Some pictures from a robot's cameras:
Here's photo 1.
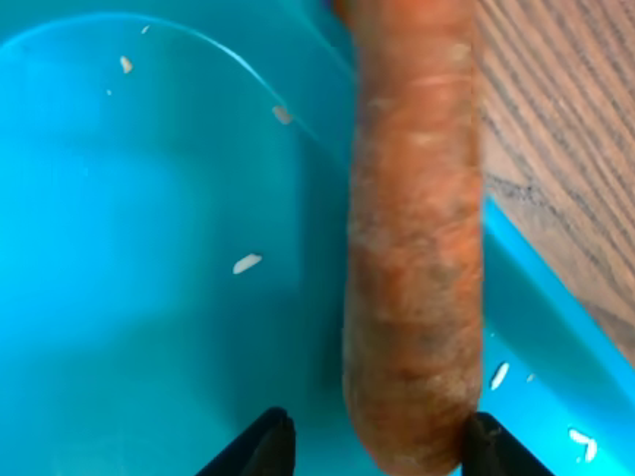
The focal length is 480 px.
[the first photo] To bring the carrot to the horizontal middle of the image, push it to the left.
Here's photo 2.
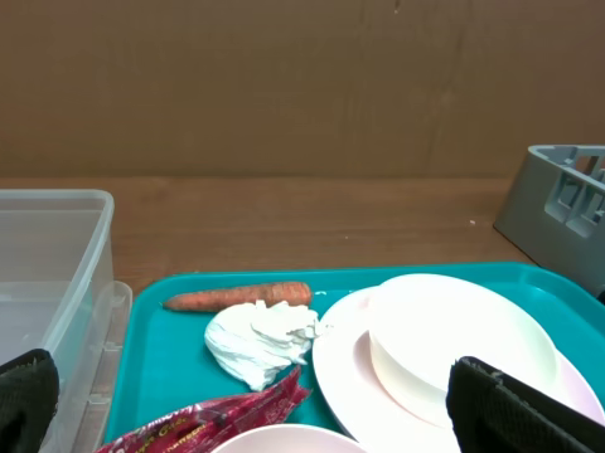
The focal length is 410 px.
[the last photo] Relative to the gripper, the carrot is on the left.
